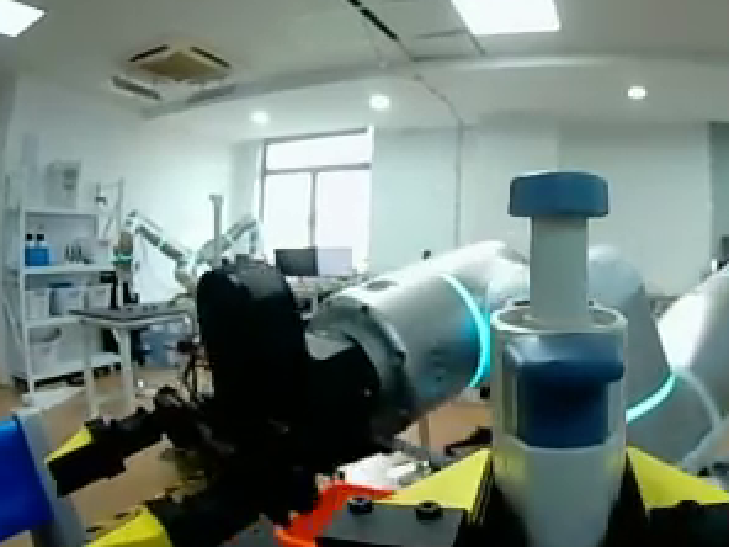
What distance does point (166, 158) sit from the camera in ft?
17.876

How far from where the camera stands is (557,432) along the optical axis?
0.281 ft

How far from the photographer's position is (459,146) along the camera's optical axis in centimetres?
538.8

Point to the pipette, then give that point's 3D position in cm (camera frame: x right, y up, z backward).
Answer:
(555, 457), at (3.3, -3.4, -8.7)

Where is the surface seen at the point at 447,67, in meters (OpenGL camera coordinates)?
(0.558, 1.567, -3.764)

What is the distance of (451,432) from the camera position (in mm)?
3109

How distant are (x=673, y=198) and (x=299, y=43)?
3.791 m

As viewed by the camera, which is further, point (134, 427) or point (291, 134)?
point (291, 134)

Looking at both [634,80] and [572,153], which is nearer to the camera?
[634,80]

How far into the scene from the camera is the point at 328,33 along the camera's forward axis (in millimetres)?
3450

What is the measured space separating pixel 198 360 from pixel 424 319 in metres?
1.950

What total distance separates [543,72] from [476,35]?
691mm

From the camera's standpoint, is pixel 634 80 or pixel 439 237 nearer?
pixel 634 80

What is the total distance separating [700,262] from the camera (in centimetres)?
435.6

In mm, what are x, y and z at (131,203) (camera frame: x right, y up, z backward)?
(-2462, 662, -4997)

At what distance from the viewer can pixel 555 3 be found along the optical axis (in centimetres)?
270.0

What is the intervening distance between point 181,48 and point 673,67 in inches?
147.11

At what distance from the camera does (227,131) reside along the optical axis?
5.925m
